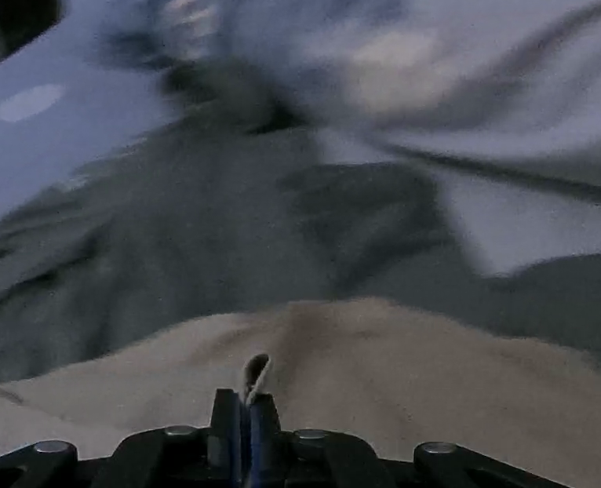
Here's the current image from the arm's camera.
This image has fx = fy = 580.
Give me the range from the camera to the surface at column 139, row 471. From where the picture was taken, the surface at column 139, row 471 is about 0.079 m away.
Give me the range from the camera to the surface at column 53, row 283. From where the picture was taken, the surface at column 53, row 283 is about 0.423 m away.
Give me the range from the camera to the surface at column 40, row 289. From where the picture was taken, the surface at column 40, row 289 is about 0.422 m away.
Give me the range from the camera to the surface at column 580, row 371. From where the picture was taken, the surface at column 580, row 371 is about 0.300 m away.
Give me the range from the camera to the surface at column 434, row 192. From where the picture was taken, the surface at column 434, row 192 is about 0.447 m away.
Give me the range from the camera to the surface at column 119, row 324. From where the picture was taken, the surface at column 119, row 324 is about 0.387 m away.
